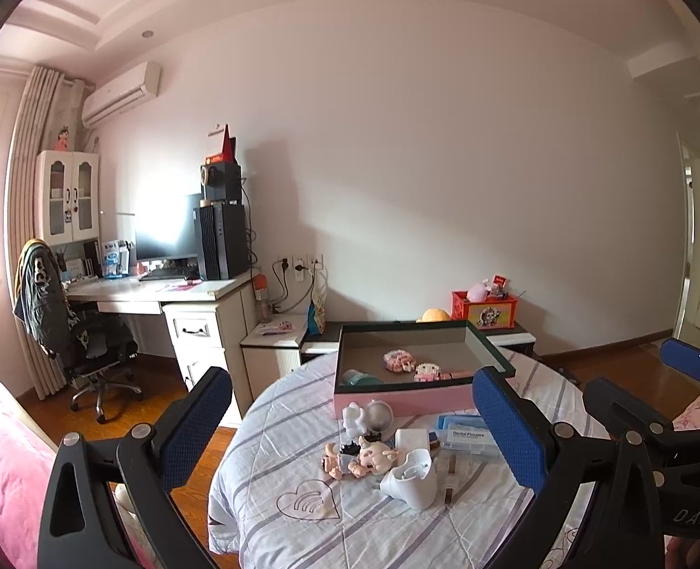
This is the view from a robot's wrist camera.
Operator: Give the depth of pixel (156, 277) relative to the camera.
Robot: 143 cm.
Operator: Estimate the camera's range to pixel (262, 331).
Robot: 135 cm.
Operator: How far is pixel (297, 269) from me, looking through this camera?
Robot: 159 cm.
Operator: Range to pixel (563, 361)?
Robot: 161 cm.
